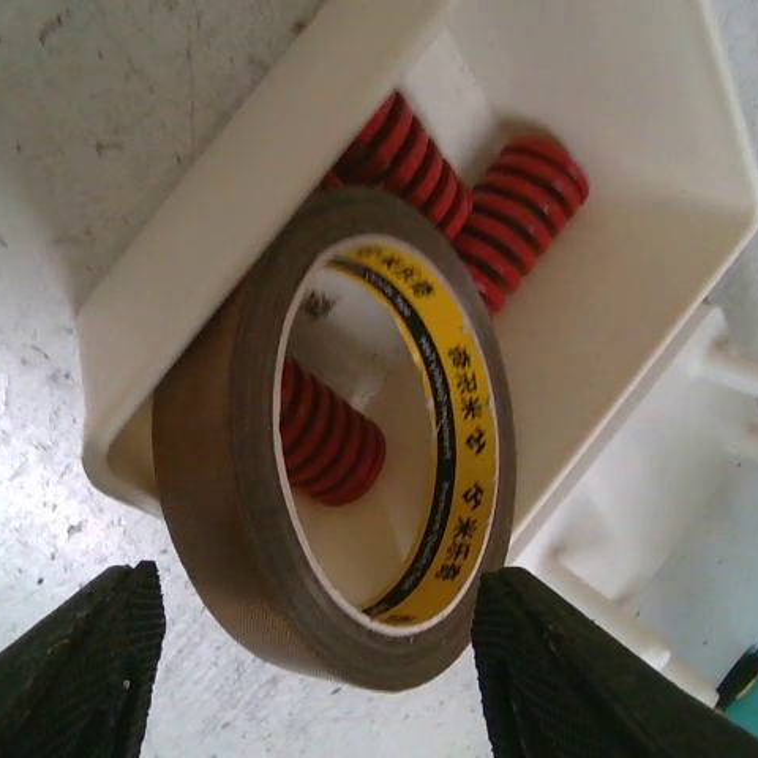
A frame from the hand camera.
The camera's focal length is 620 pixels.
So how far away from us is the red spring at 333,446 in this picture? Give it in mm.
About 171 millimeters
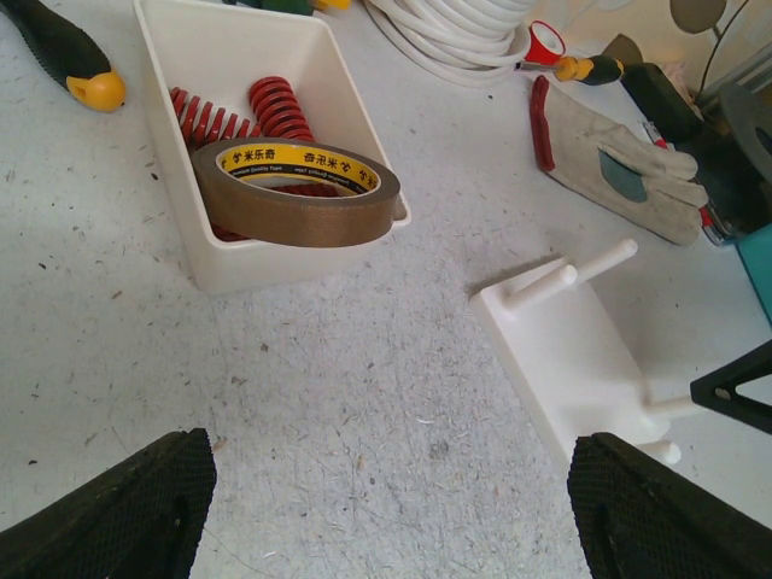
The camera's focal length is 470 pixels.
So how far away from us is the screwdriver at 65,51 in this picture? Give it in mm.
About 246 millimeters
